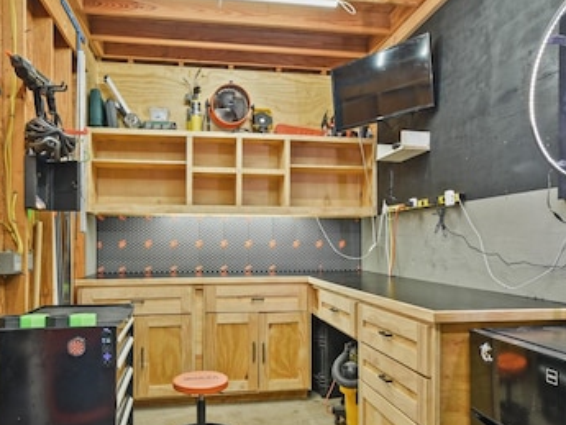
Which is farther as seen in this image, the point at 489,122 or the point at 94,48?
the point at 94,48

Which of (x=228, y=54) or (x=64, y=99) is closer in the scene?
(x=64, y=99)

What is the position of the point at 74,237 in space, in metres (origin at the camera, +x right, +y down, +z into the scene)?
(-1.57, 0.19, 3.51)

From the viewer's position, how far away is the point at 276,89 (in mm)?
4723

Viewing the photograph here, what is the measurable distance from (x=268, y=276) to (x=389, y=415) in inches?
83.8

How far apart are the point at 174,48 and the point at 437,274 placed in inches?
118

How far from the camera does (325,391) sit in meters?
3.73

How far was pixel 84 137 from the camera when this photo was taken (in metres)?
3.73

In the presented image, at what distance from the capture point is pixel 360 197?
181 inches

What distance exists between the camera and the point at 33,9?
287cm

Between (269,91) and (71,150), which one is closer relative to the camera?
(71,150)

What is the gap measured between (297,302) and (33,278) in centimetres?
196

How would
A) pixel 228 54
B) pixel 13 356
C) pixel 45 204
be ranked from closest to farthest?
pixel 13 356 → pixel 45 204 → pixel 228 54

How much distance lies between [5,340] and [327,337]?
7.93ft

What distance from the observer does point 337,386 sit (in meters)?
3.72

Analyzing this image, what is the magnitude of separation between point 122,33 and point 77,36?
25.1 inches

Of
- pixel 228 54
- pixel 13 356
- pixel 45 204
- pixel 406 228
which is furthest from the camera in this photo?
pixel 228 54

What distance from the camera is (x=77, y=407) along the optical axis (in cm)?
199

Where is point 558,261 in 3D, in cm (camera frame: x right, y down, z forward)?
(122, 23, 214)

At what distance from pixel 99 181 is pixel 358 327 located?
2701 mm

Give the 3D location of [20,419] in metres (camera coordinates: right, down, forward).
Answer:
(-1.13, 0.89, 1.93)

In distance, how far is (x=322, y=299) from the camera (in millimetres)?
3419

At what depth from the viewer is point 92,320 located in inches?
81.6
